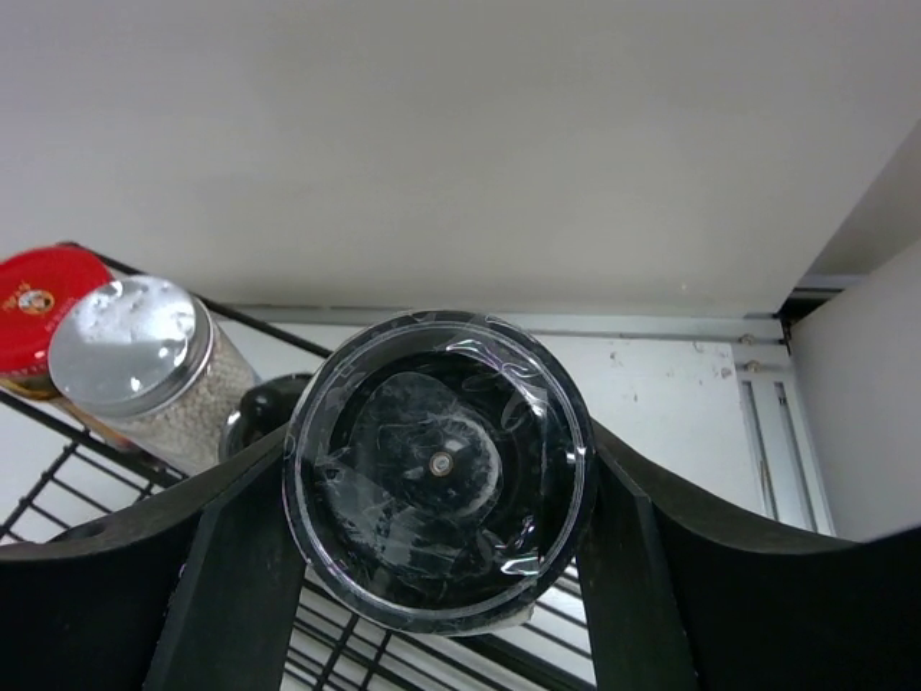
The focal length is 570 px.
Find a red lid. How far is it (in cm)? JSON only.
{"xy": [46, 279], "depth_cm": 24.5}
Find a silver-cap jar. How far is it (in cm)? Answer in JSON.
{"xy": [141, 359], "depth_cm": 20.8}
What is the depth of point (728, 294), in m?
0.535
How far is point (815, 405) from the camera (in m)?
0.514
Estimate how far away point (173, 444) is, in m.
0.236
